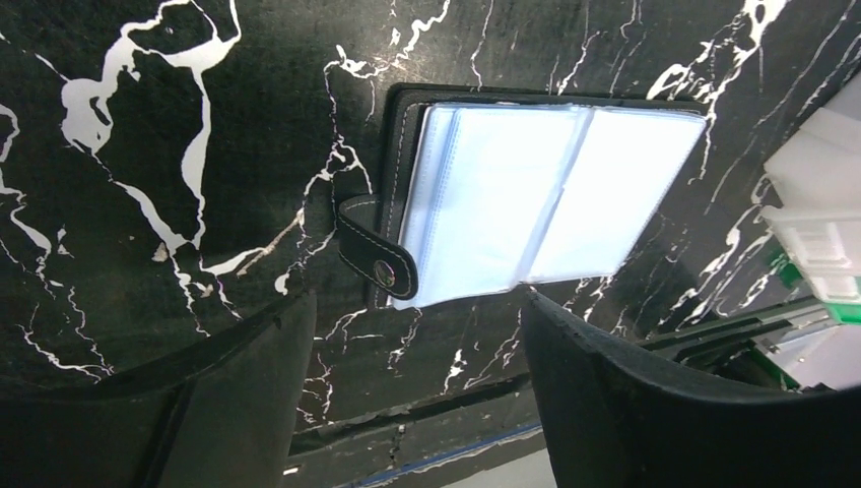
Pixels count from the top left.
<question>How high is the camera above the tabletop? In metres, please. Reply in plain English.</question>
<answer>The camera is at 0.137 m.</answer>
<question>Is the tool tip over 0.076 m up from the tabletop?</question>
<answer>nope</answer>
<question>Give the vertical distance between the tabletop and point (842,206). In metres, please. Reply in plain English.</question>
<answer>It's 0.049 m up.</answer>
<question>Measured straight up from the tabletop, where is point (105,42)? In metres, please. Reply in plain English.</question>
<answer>It's 0.000 m up.</answer>
